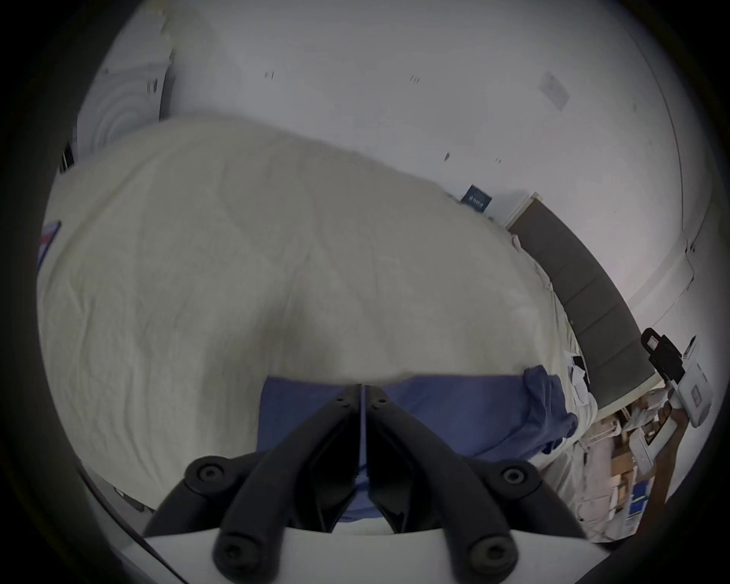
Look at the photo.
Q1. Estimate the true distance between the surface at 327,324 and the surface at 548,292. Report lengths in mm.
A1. 974

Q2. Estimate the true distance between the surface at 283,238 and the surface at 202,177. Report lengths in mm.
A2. 258

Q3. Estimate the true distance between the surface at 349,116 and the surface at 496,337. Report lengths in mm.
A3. 1061

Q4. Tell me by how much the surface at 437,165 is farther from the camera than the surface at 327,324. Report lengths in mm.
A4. 719

